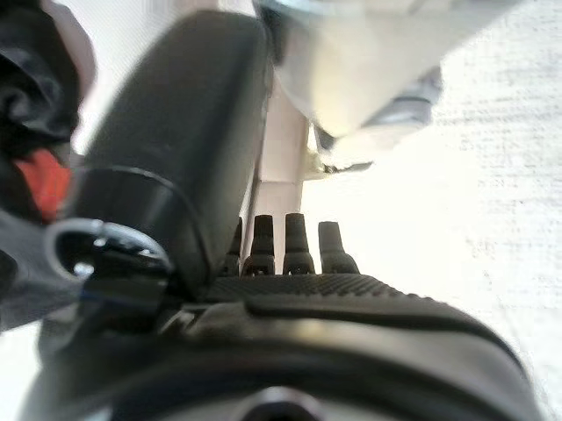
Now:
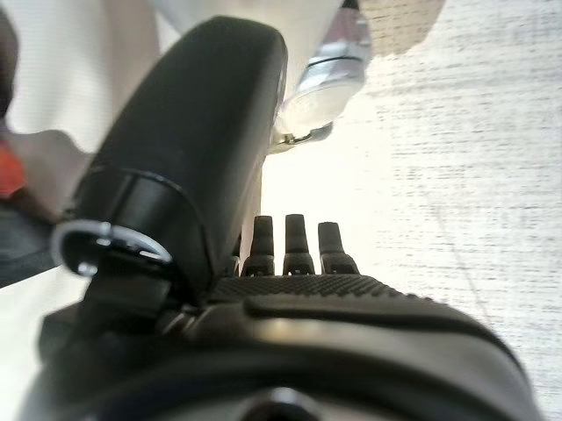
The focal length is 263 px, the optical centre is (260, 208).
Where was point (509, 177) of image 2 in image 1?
out of view
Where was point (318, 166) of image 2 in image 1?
[356, 194]
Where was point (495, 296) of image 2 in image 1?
[548, 342]
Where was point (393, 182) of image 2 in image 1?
[438, 215]
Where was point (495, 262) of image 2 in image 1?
[549, 305]
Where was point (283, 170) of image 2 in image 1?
[318, 197]
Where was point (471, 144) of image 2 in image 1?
[522, 178]
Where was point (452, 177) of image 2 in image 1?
[503, 212]
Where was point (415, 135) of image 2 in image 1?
[463, 167]
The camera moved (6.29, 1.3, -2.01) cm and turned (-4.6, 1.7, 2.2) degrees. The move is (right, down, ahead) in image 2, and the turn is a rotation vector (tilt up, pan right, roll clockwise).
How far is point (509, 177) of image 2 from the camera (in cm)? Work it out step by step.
In image 1: out of view, so can't triangulate
Depth ≈ 53.1 cm
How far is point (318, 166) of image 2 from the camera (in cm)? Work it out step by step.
In image 1: (356, 194)
Lens distortion: small
With the camera's turn undone = (356, 194) rotated by (4.6, -1.7, -2.2) degrees = (347, 169)
Shift in x = 347 − 318 = 29 px
Pixels from centre = 347 − 260 = 87 px
Depth = (focal length × move right − pixels from centre × move ahead) ÷ shift = (263 × 6.29 − 87 × (-2.01)) ÷ 29 = (1654.27 − (-174.87)) ÷ 29 = 1829.14 ÷ 29 = 63.1 cm
